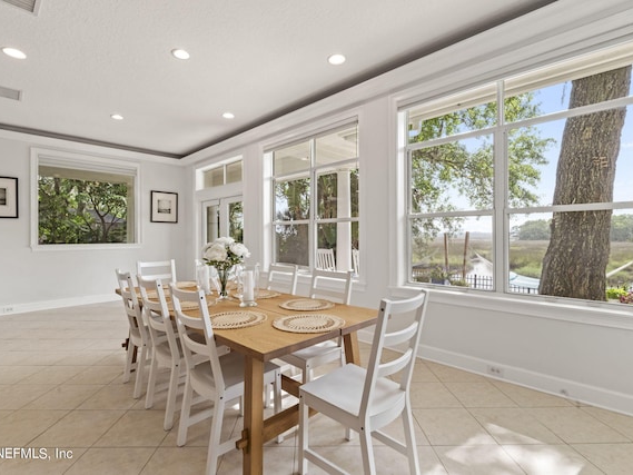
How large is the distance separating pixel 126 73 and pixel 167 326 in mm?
2845

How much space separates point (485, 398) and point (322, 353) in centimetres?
130

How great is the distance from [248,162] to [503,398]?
436cm

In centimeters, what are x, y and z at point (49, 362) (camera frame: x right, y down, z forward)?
(-256, 119, 300)

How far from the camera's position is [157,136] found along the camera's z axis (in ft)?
17.7

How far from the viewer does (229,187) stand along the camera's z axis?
5711mm

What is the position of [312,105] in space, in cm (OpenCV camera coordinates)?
(-6, -161, 393)

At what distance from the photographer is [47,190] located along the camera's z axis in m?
5.25

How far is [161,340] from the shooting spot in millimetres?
2237

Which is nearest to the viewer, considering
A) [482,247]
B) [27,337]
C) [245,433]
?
[245,433]

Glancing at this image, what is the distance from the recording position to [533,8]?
8.27 feet

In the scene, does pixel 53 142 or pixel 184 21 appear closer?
pixel 184 21

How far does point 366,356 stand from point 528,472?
1.62 metres

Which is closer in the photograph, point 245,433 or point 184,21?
point 245,433

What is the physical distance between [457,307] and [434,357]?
0.55 meters

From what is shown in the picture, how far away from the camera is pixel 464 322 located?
291cm

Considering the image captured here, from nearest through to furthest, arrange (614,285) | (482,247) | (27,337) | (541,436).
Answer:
(541,436), (614,285), (482,247), (27,337)

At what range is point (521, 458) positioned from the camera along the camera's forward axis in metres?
1.79

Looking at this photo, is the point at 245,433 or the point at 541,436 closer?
the point at 245,433

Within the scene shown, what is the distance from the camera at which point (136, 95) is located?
3781 mm

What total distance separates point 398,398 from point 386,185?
2.33 meters

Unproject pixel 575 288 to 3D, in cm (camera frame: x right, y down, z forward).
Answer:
(195, 39, 250)

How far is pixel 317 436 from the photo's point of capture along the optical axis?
1963 millimetres
